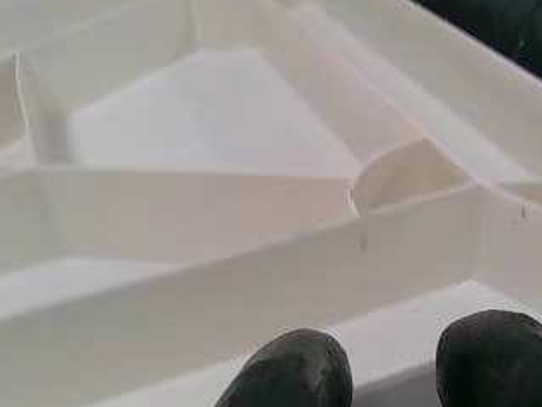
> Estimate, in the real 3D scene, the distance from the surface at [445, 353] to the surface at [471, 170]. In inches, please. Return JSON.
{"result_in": 3.8}
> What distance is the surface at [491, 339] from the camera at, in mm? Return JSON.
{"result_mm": 82}
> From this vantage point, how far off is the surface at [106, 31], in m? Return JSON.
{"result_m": 0.302}
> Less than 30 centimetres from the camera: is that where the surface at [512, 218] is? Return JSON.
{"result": true}
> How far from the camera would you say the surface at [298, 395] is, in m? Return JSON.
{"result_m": 0.071}
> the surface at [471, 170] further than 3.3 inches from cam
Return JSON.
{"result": true}
